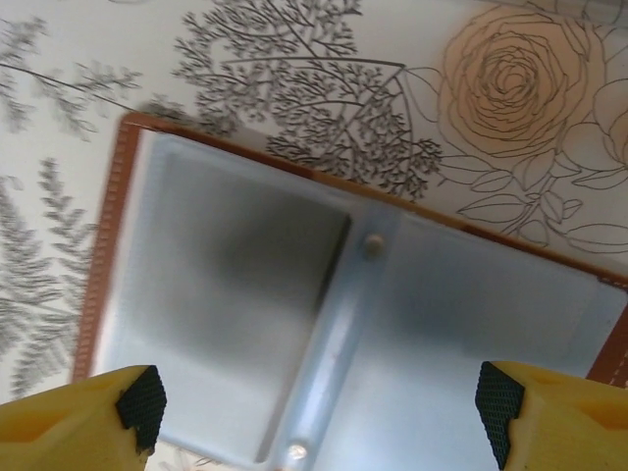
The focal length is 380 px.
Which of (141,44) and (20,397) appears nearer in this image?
(141,44)

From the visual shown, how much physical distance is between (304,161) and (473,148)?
46mm

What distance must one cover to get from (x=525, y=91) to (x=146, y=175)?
110 millimetres

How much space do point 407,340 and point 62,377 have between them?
0.12 meters

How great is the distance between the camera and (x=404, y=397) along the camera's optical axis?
0.12m

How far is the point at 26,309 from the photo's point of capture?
133 millimetres

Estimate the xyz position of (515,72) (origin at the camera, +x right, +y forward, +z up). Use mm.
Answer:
(52, 98, 42)

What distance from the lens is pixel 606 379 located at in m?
0.11

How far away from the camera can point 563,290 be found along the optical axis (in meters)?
0.10

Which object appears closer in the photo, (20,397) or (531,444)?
(531,444)

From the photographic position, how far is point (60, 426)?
6.3cm

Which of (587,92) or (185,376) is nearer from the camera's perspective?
(587,92)

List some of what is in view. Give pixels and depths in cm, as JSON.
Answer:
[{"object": "dark card", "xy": [256, 266], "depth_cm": 11.7}, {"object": "open wallet", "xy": [471, 314], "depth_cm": 11.0}]

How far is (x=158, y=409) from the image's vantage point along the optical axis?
91 mm

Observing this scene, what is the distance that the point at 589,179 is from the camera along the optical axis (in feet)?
0.33

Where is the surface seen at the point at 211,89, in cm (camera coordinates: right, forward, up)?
(-3.0, 10.9, 4.2)

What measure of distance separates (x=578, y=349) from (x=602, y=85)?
71mm

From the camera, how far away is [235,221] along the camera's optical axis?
115 mm
